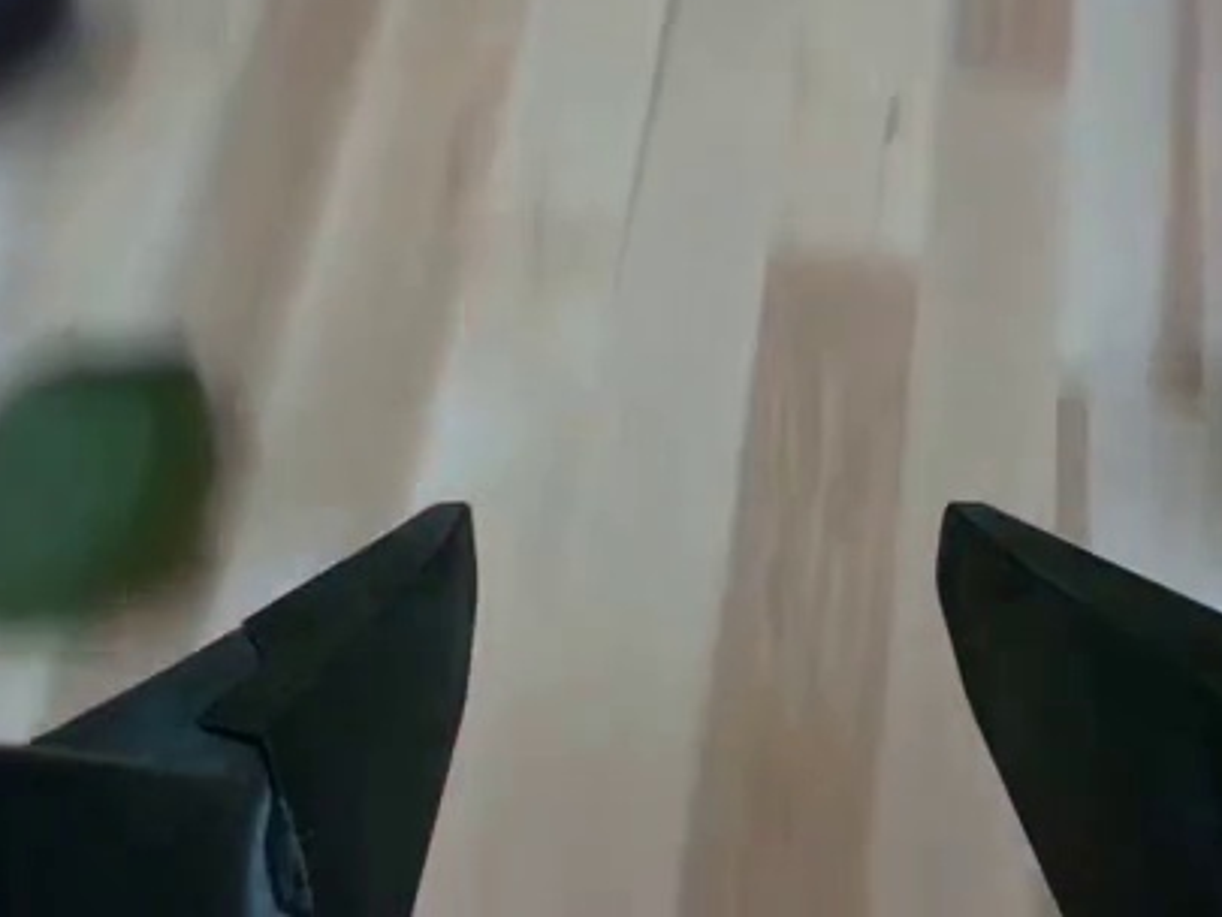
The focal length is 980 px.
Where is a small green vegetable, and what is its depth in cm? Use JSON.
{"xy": [82, 475], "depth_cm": 22.4}
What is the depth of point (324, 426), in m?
0.270
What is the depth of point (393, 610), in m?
0.079
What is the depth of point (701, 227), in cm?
29.4
